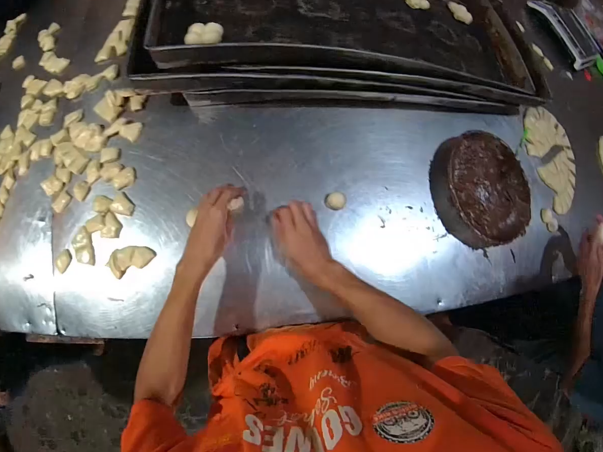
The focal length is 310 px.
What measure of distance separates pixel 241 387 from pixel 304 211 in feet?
0.995

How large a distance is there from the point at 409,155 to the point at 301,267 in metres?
0.333

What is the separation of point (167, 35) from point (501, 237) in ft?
2.466

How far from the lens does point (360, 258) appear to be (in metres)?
0.581

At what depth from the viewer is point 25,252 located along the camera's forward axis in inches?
19.75

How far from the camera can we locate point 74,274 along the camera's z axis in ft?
1.683

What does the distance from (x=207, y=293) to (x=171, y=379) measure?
0.210 meters

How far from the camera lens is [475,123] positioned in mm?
645

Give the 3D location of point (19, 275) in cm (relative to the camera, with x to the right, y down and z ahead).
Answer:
(-63.8, 10.5, 48.8)

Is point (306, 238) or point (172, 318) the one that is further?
point (306, 238)

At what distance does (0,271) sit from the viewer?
0.474 meters

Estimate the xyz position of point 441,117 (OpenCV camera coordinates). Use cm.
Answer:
(33.3, -25.1, 64.2)

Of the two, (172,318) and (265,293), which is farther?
(265,293)

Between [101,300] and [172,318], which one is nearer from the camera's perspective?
[172,318]

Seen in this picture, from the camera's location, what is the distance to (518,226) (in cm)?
57.2

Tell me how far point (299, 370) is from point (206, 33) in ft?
1.805

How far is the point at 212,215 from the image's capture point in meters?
0.465

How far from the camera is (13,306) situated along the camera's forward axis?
473 millimetres

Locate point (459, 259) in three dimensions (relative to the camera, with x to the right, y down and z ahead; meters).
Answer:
(0.338, 0.065, 0.597)

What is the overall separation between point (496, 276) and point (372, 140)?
16.29 inches

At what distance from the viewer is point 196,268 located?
16.77 inches
